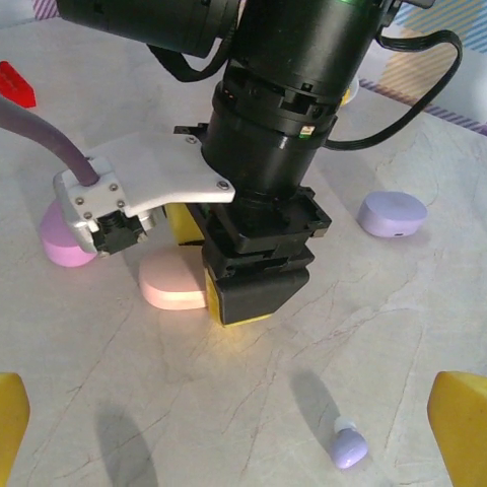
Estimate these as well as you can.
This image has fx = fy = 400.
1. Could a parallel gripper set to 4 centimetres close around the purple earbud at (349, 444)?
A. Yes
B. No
A. Yes
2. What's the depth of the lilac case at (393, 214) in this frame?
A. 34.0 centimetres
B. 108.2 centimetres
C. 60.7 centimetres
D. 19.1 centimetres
A. 34.0 centimetres
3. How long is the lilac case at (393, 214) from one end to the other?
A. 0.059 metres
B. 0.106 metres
A. 0.059 metres
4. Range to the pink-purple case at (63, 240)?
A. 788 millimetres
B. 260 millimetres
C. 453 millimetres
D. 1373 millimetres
B. 260 millimetres
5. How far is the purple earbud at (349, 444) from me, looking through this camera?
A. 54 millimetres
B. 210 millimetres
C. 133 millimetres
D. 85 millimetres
B. 210 millimetres
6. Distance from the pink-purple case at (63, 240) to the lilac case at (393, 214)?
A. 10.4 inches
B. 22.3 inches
A. 10.4 inches
